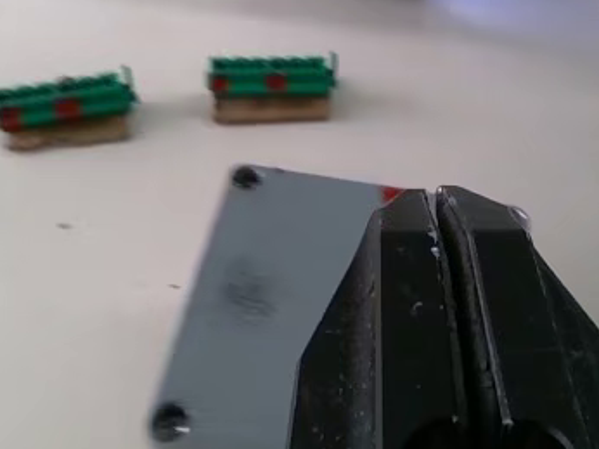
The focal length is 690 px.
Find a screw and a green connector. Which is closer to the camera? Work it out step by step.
Screw: pixel (172, 420), depth ~ 13.3 cm
Green connector: pixel (234, 77), depth ~ 25.5 cm
Compare the depths: 13.3 < 25.5
Answer: screw
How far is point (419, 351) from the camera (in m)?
0.06
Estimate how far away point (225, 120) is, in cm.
25.9
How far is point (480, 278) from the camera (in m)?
0.07
